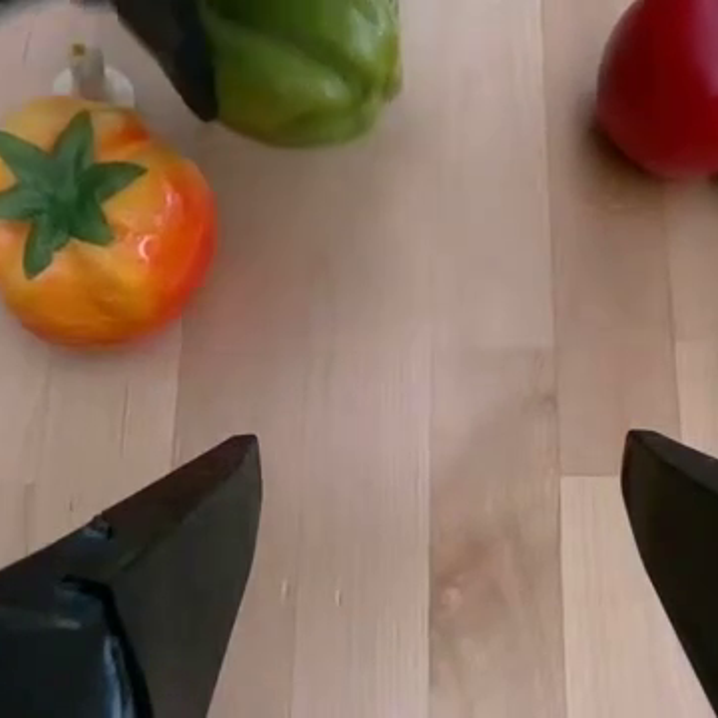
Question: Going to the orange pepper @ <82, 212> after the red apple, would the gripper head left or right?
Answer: left

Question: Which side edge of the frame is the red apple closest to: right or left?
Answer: right

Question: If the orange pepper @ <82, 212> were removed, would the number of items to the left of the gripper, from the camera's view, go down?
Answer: yes

